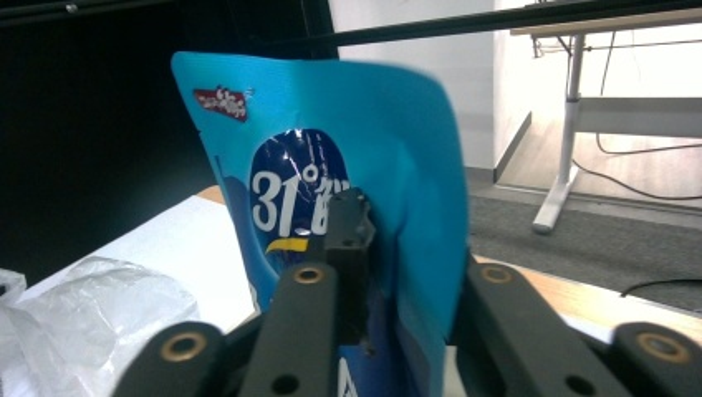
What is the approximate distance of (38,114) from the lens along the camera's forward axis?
1.045 meters

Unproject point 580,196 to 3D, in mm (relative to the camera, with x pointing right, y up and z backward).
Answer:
(971, 8, -1510)

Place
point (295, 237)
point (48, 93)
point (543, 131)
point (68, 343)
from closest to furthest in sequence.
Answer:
point (295, 237)
point (68, 343)
point (48, 93)
point (543, 131)

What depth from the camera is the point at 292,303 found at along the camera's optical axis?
6.4 centimetres

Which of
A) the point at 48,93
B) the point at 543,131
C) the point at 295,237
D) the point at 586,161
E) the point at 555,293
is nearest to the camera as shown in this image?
the point at 295,237

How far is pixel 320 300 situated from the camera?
6.4 centimetres

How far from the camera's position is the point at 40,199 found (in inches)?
43.06

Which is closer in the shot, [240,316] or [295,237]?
[295,237]

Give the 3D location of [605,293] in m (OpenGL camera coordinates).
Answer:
(0.251, -0.094, -0.352)

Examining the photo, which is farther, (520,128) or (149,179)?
(520,128)

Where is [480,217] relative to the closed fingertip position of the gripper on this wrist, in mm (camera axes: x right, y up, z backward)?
(538, -75, -1393)

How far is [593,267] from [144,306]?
130.9 cm

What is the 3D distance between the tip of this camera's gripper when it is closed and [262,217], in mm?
58

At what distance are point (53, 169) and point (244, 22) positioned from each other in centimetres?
81.2

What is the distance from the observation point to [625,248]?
1.225 metres

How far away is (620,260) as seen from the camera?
1183 millimetres

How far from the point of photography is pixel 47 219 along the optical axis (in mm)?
1115

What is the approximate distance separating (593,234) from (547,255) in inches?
8.46

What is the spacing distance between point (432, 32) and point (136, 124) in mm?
1041

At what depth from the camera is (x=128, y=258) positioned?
518 millimetres

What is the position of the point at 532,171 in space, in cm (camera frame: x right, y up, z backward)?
(87.6, 12.9, -172.7)

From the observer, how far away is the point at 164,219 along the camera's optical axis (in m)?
0.603

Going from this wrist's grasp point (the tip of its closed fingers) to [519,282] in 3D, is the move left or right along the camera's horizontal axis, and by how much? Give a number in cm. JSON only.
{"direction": "right", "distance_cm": 2.4}

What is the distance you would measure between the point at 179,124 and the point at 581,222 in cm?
160.0

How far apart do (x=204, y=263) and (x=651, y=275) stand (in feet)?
4.293

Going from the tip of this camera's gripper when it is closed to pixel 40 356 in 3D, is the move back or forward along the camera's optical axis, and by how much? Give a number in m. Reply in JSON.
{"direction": "forward", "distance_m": 0.171}

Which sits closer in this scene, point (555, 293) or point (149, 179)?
point (555, 293)
